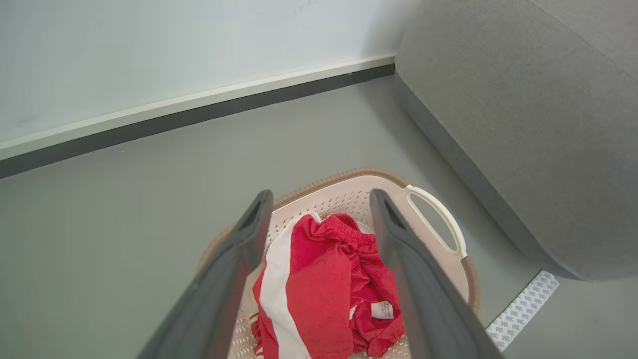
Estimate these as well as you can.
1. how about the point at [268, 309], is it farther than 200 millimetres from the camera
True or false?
true
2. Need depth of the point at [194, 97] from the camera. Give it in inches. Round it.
Approximately 18 inches.
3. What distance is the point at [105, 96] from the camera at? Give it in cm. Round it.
That's 39 centimetres.
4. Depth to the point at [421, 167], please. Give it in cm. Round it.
Roughly 52 centimetres from the viewpoint.
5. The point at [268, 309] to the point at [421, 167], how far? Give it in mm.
That's roughly 405 millimetres.
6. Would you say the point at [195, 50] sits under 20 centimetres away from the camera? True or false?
false
